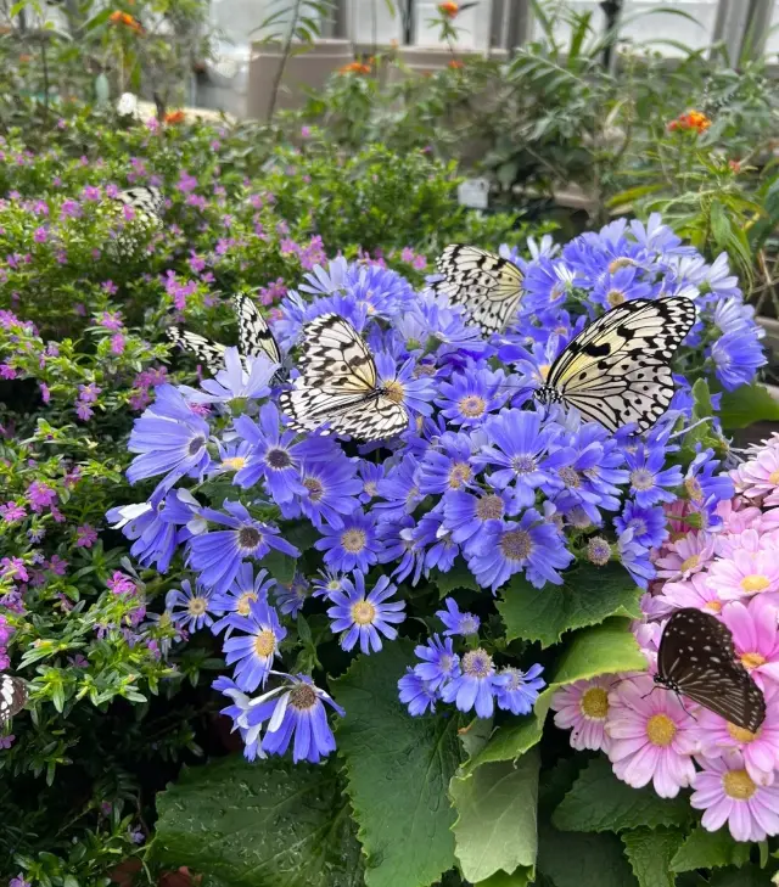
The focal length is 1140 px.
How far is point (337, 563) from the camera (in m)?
0.43
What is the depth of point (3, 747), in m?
0.45
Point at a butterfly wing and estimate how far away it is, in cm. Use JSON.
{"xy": [623, 363], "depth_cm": 44.9}
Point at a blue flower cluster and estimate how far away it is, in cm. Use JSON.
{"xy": [426, 475], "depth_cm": 41.7}
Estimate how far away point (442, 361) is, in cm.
49.0
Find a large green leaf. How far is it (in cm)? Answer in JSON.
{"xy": [571, 667], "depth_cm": 41.6}
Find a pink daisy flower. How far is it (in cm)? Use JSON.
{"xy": [650, 737], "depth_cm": 40.9}
